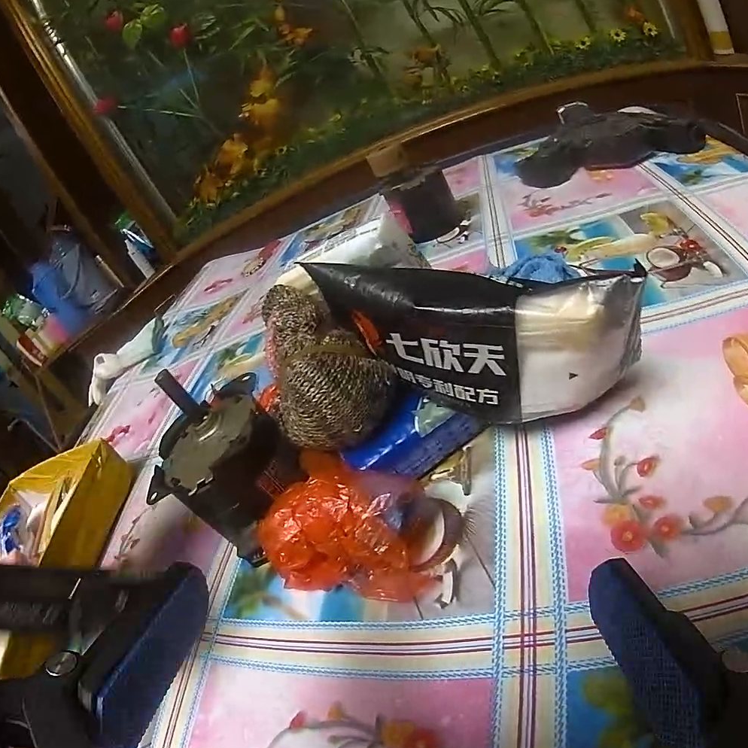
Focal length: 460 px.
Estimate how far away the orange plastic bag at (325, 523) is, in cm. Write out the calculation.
Physical size ~ 5.6 cm
Opposite edges: (265, 516), (413, 534)
Size in pixels = sqrt((413 - 265)**2 + (534 - 516)**2) = 149 px
Depth = focal length * physical size / size in pixels = 460 * 5.6 / 149 = 17.3 cm
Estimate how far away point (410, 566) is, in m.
0.168
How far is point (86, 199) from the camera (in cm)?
125.6
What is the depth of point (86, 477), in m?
0.279
